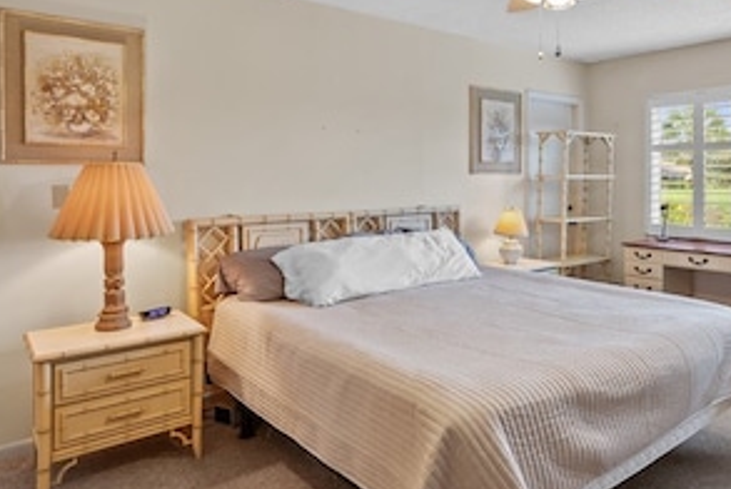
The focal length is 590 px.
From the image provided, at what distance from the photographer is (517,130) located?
5.16 m

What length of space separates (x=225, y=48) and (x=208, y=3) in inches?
10.8

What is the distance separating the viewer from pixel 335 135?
4.10 meters

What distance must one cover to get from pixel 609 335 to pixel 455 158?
2.58 metres

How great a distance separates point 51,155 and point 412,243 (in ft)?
6.67

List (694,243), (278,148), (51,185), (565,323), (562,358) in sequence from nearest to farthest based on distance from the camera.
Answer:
(562,358)
(565,323)
(51,185)
(278,148)
(694,243)

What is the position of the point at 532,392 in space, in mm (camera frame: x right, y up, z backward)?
(559, -473, -1940)

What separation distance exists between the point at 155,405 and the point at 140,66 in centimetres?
179

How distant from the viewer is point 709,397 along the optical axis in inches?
99.8

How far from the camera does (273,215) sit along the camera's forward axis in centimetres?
385

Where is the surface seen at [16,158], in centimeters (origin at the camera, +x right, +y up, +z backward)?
(-169, 45, -305)

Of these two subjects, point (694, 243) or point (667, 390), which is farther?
point (694, 243)

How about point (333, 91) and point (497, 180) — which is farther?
point (497, 180)

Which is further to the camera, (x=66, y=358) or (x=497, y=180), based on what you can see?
(x=497, y=180)

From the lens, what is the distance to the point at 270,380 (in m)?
2.79

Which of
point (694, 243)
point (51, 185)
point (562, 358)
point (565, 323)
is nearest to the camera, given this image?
point (562, 358)

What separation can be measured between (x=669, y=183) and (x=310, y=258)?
146 inches

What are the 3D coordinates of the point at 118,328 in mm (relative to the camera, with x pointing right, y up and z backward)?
(-1155, -375, -3009)

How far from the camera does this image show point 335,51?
4.04 meters

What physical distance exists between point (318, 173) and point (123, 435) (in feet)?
6.33

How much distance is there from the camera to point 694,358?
7.85 feet

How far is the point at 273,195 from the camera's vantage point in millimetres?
3857

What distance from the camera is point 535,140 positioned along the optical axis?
5.30 metres
